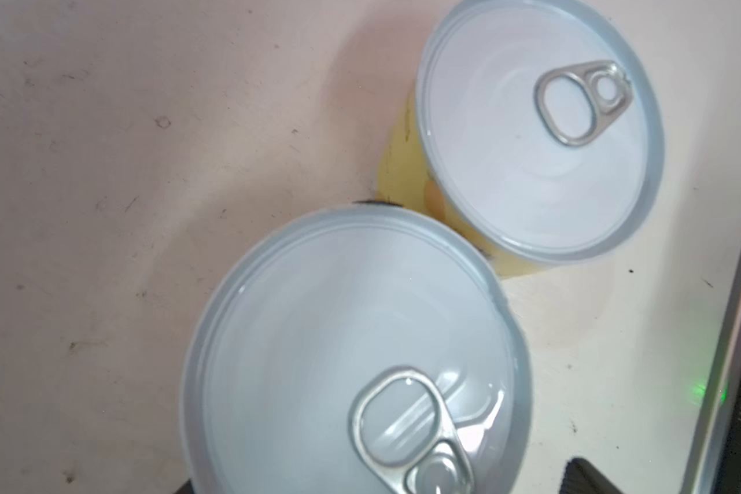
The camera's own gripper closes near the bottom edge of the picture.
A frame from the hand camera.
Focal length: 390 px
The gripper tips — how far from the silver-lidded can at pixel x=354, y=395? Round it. 1 in
